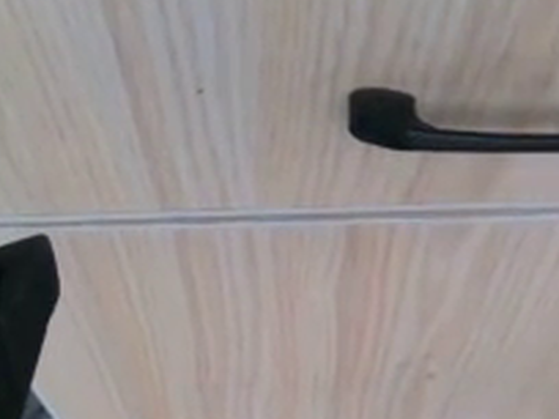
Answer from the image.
How far away does the black handle at (543, 141) sit from the point where this was shot? Give it in cm. No need to be exact. Answer in a sentence.

Measured from the camera, the black handle at (543, 141) is 28 cm away.

Find the real distance, not the image one, between the spot at (31, 302) and the spot at (121, 12). Give it in cm. No need to be exact. Answer in a sentence.

A straight line from the spot at (31, 302) to the spot at (121, 12) would be 15 cm long.

How far does the spot at (17, 116) sit from the black handle at (543, 141)? Give it in cm. No need to be exact. Answer in a sentence.

The direct distance between the black handle at (543, 141) and the spot at (17, 116) works out to 16 cm.

How far is the spot at (121, 12) from where the picture was taken? Give it in cm. No need to be exact. Answer in a sentence.

Looking through the camera, the spot at (121, 12) is about 25 cm away.

Which of these two is further from the camera: the spot at (135, 1), the spot at (31, 302)? Answer in a sentence.

Of the spot at (135, 1) and the spot at (31, 302), the more remote from the camera is the spot at (135, 1).

From the viewpoint of this shot, is the spot at (17, 116) under 60 cm away? Reply YES or NO.

YES

What depth does the camera see the spot at (357, 160) at? Give it in cm. No need to be exact. Answer in a sentence.

From the look of it, the spot at (357, 160) is 31 cm from the camera.

